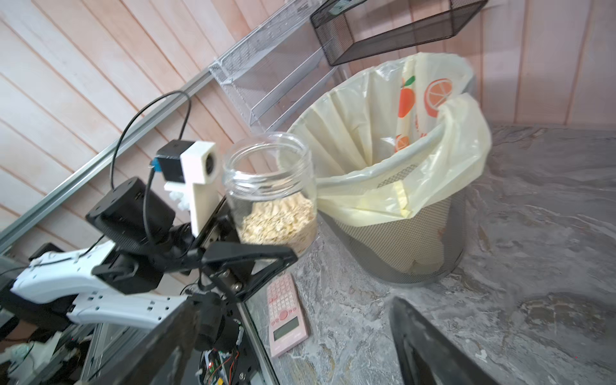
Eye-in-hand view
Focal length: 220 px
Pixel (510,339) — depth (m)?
around 0.28 m
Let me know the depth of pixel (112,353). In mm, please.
around 703 mm
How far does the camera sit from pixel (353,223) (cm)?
around 25 cm
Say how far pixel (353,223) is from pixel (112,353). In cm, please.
around 93 cm
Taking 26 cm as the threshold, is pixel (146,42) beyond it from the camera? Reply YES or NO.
YES
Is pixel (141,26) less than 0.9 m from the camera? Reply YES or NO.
YES
